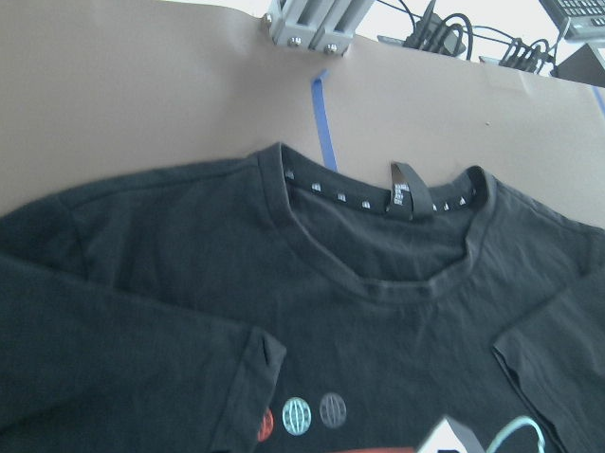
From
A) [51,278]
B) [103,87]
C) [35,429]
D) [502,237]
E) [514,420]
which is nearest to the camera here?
[35,429]

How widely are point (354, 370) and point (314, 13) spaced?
0.25 meters

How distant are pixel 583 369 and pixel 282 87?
0.32 m

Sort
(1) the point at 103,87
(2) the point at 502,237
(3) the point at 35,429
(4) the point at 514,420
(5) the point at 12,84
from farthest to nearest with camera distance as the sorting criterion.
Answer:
(2) the point at 502,237 > (4) the point at 514,420 > (1) the point at 103,87 > (5) the point at 12,84 > (3) the point at 35,429

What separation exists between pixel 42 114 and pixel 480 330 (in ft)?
1.06

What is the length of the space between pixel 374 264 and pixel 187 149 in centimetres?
14.7

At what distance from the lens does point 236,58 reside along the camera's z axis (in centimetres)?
33.2

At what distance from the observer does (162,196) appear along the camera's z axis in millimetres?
261

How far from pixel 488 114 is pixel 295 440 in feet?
1.16

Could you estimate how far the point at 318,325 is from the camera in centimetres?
27.3

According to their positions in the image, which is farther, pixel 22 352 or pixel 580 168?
pixel 580 168

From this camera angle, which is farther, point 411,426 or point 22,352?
point 411,426

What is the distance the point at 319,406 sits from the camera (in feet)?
0.84

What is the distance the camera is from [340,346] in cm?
27.5

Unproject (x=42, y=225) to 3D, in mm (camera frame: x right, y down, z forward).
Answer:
(-135, -1, 228)

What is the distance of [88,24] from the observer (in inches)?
11.53

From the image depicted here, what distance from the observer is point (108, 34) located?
296 millimetres

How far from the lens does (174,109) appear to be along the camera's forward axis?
0.967 ft

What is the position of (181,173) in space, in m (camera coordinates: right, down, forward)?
(-0.075, -0.033, 0.273)

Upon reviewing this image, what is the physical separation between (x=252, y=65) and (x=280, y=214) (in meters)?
0.13

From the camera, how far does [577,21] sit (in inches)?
30.97

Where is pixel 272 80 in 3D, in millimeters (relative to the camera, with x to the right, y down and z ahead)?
(-23, -112, 339)

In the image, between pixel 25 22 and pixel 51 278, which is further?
pixel 25 22
